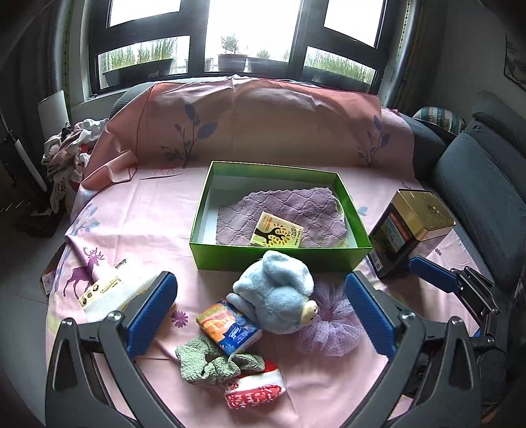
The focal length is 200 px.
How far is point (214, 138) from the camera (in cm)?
51.4
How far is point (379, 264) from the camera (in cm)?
32.6
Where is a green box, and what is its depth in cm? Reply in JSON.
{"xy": [229, 181], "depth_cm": 42.3}
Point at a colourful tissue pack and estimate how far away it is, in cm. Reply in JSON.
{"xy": [234, 333], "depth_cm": 20.7}
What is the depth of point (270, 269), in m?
0.224
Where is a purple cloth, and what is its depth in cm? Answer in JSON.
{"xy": [315, 208], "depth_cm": 37.3}
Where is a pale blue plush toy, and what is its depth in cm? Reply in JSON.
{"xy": [273, 291], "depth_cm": 21.7}
